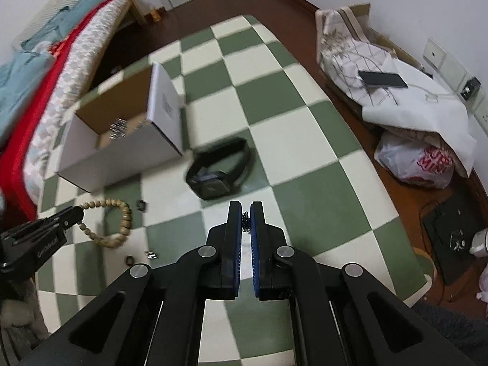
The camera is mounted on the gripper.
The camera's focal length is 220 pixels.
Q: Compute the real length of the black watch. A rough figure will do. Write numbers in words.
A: eight centimetres
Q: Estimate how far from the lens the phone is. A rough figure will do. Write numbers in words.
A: fifty-four centimetres
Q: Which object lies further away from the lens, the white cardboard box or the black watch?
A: the white cardboard box
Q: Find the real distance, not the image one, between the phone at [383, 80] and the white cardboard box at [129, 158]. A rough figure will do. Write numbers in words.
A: sixty-six centimetres
